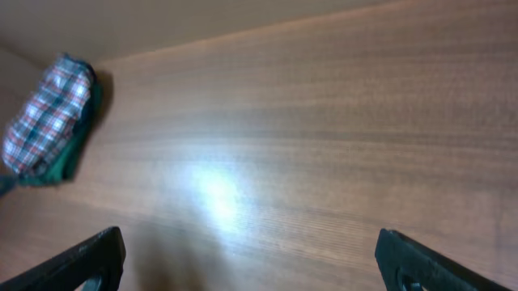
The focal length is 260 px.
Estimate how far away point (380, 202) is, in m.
0.299
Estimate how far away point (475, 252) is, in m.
0.248
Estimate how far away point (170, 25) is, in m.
0.538
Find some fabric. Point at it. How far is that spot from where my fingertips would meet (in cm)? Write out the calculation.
Where the fingertips would meet: at (255, 241), depth ≈ 9.5 cm
Fabric: at (38, 136), depth ≈ 56.0 cm
Ahead = object depth - fingertip depth = 56.0 - 9.5 = 46.5 cm
Right of the fingertips ≈ -47.0 cm
Down from the fingertips ≈ -5.3 cm
Total distance = sqrt(ahead^2 + right^2 + down^2) = sqrt(46.5^2 + (-47.0)^2 + (-5.3)^2) = 66.3 cm
